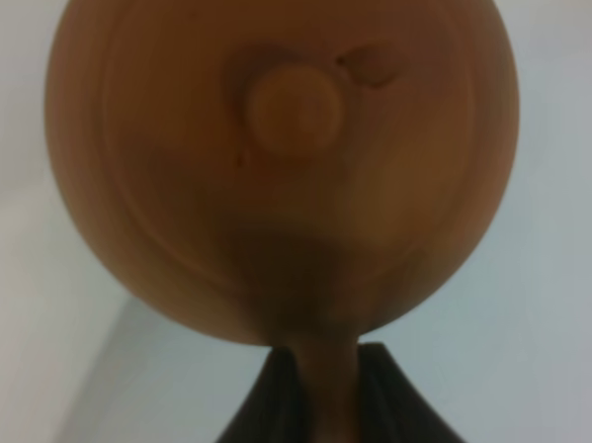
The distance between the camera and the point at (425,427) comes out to 8.6 cm.
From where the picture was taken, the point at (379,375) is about 10.1 cm away.
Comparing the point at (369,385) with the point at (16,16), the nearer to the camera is the point at (369,385).
